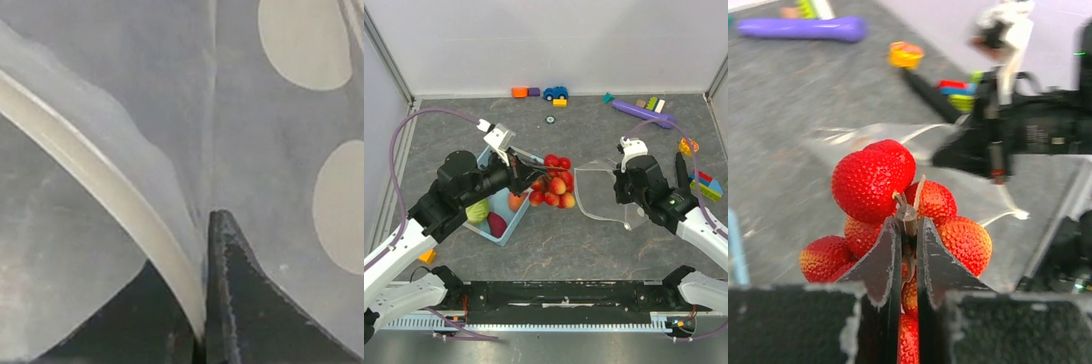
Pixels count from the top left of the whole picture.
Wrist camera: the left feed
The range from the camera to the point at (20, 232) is 30 centimeters.
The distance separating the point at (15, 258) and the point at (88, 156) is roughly 20 centimeters.
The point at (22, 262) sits 30 centimeters from the camera.
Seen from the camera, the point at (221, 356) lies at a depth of 8 centimeters.
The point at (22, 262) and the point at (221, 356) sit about 23 centimeters from each other.
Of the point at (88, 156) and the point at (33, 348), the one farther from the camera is the point at (33, 348).
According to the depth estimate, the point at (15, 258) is 30 centimeters from the camera.
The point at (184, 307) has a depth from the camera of 10 centimeters.
